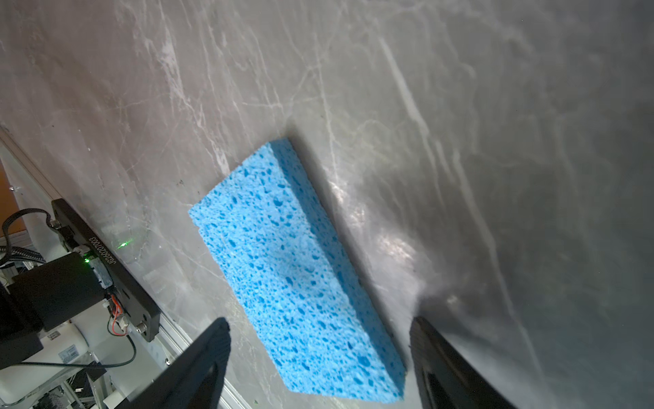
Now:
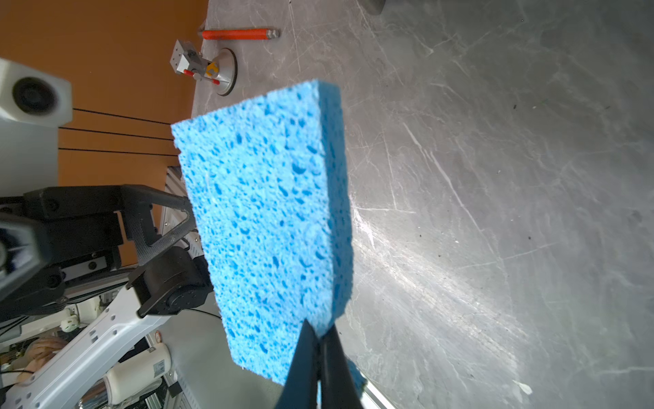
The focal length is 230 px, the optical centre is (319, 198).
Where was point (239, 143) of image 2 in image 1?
moved
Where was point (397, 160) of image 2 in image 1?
[354, 157]
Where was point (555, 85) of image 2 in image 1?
out of view
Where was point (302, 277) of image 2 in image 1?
moved
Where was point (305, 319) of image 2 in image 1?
moved
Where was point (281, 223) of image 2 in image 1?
moved
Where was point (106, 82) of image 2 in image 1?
out of view
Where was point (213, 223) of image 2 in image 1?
moved
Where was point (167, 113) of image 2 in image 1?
out of view
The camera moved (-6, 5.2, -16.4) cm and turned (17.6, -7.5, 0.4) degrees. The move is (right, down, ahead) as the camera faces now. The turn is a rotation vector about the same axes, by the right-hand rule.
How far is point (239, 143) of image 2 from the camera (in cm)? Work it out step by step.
In image 1: it moved, so can't triangulate
Depth ≈ 8.2 cm
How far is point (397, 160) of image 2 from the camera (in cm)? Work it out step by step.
In image 1: (354, 157)
Lens distortion: small
Without the rotation = (354, 157) rotated by (-17.6, 7.5, -0.4) degrees = (385, 228)
Disparity in y = 228 - 160 = 68 px
Pixels from centre = 228 - 198 = 30 px
Depth = (focal length × move down - pixels from centre × move ahead) / disparity = (230 × 5.2 - 30 × (-16.4)) / 68 = (1196 - (-492)) / 68 = 1688 / 68 = 24.8 cm
